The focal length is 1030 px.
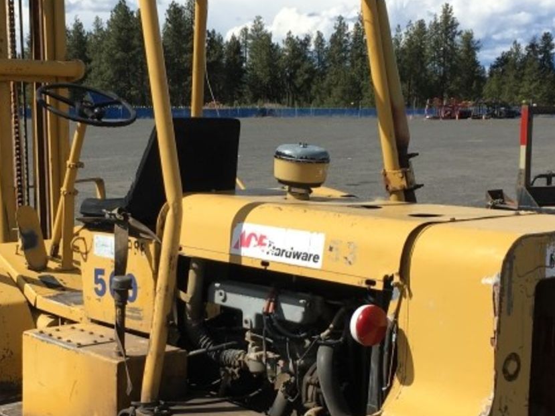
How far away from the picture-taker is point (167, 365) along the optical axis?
3924 millimetres

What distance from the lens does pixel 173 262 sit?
3.65 meters

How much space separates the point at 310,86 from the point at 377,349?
255 feet

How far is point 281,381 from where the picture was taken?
3.82 m

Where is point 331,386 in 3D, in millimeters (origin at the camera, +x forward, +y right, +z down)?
(3591, 188, 626)

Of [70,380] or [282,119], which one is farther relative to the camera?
[282,119]

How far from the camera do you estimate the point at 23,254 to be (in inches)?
208

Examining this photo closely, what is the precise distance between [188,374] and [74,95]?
1.62 m

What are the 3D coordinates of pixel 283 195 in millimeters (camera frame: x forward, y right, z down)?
(4345, 22, -53)

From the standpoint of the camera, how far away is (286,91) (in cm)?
7894

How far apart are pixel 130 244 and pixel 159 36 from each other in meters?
0.92

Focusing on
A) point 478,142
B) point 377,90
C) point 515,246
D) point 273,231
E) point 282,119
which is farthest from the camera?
point 282,119

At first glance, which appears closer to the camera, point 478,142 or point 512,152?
point 512,152

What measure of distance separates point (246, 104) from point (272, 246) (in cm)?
7386

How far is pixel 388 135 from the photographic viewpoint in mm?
4479

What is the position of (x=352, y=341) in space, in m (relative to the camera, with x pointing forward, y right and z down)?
(3.68, 0.27, 0.48)

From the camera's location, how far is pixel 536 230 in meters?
3.33

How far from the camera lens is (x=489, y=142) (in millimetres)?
36995

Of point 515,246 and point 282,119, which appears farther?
point 282,119

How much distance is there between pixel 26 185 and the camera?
5902 millimetres

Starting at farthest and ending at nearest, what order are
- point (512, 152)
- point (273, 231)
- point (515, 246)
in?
point (512, 152) > point (273, 231) > point (515, 246)

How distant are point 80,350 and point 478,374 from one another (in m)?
1.68

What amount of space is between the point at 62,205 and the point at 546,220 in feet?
8.50
